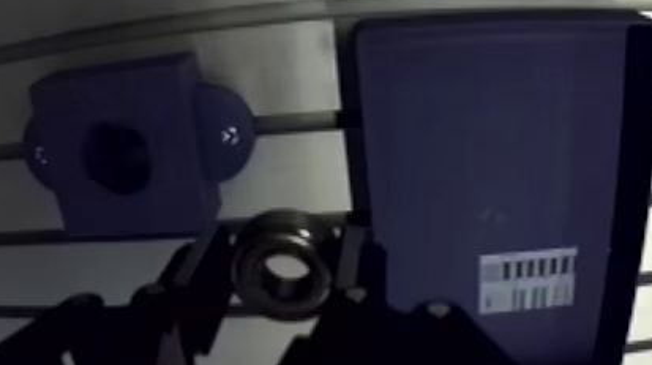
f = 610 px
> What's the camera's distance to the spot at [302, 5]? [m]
About 0.253 m
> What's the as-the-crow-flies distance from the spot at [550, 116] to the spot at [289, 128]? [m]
About 0.117 m
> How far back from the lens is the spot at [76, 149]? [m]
About 0.253 m
